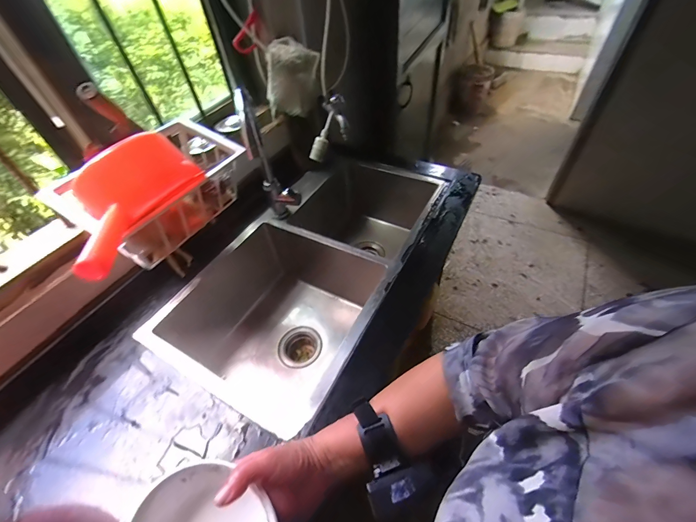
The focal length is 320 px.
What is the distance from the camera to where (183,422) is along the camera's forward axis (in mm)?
510

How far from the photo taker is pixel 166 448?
19.31 inches

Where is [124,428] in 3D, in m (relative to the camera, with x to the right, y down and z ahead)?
(-0.363, 0.271, 0.513)

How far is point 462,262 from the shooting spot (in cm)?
159.7

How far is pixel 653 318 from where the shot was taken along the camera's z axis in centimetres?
16.6

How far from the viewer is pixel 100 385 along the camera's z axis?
0.565m

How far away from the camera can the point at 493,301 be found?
1434 mm

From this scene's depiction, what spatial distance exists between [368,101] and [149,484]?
3.461 feet

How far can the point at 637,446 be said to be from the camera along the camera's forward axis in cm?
15.4

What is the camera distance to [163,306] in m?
0.667

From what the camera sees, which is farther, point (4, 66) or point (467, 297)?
point (467, 297)

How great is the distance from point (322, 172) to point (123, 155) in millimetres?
562

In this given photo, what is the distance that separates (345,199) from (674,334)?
37.77 inches

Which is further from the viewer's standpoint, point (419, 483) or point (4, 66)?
point (4, 66)

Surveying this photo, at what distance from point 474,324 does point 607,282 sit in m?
0.679

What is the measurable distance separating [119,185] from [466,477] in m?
0.569

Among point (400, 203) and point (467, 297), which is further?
point (467, 297)

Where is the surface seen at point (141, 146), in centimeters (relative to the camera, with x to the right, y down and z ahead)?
(-33.3, -18.5, 51.1)

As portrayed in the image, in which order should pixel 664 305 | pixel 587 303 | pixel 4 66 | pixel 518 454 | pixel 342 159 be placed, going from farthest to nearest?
1. pixel 587 303
2. pixel 342 159
3. pixel 4 66
4. pixel 518 454
5. pixel 664 305

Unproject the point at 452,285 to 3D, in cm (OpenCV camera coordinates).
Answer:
(49.6, 11.5, 151.0)

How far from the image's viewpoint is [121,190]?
1.581ft

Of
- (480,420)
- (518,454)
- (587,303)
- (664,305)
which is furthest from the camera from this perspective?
(587,303)

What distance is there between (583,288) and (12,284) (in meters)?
1.857
